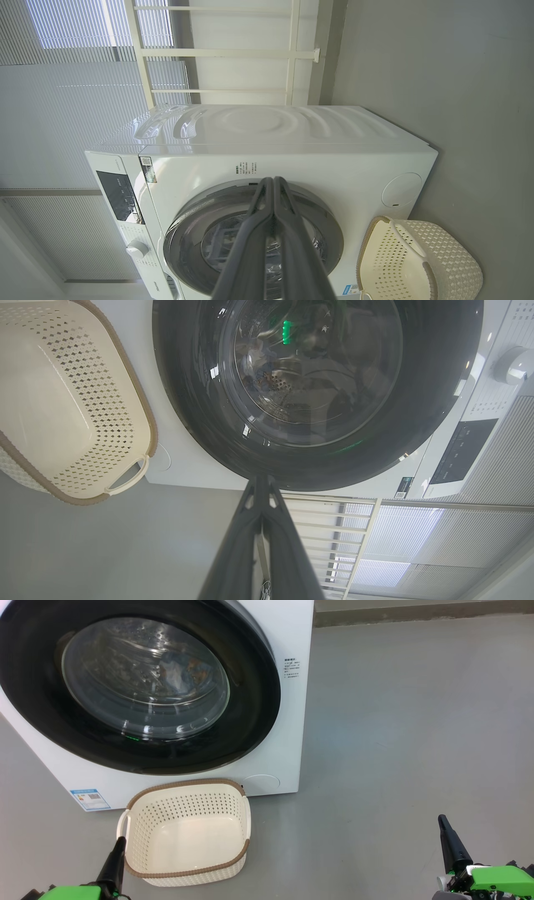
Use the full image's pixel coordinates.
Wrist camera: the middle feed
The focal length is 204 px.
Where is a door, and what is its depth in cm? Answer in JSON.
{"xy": [200, 404], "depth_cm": 35.4}
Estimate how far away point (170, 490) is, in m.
0.694
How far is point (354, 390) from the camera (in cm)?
33.7
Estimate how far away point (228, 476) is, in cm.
48.4
